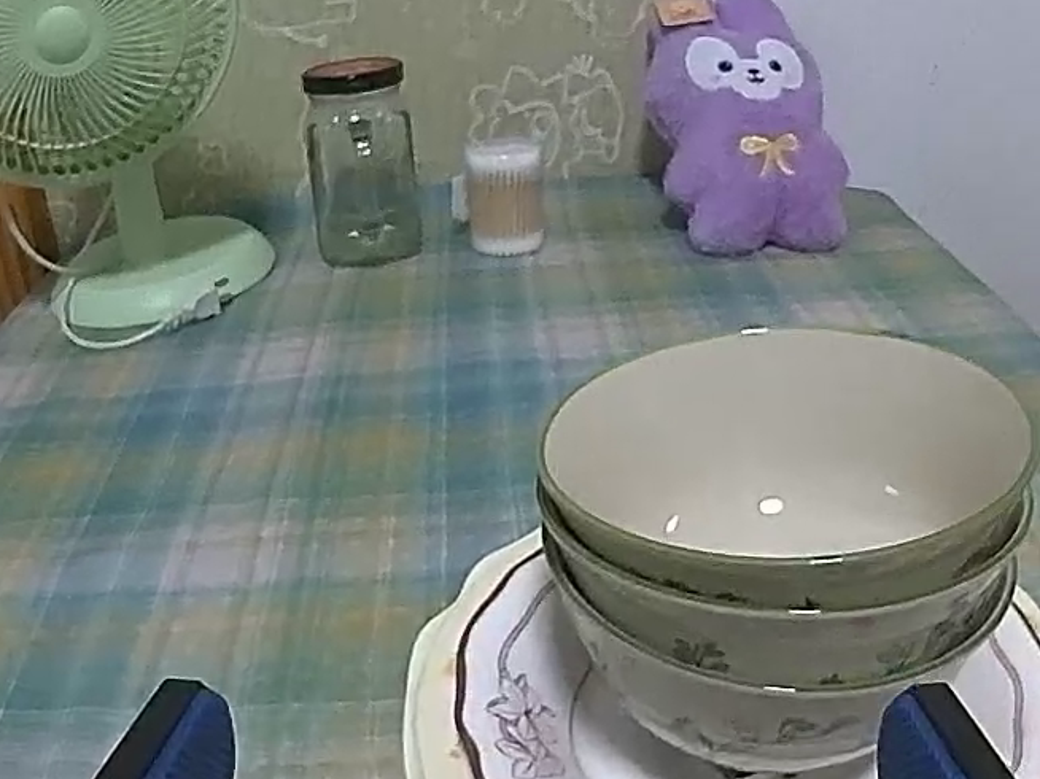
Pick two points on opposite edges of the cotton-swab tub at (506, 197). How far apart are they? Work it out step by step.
Actual span ≈ 8.4 cm
Opposite edges: (499, 139), (507, 256)
Span in the image = sqrt((507 - 499)^2 + (256 - 139)^2) = 117 px
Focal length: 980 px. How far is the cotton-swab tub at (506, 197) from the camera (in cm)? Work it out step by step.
Distance = focal length * actual span / span in the image = 980 * 8.4 / 117 = 70.4 cm
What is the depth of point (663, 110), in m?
0.701
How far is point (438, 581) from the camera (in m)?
0.394
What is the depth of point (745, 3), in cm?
71.1
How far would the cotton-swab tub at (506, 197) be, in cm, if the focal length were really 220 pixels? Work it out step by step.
Distance = focal length * actual span / span in the image = 220 * 8.4 / 117 = 15.8 cm
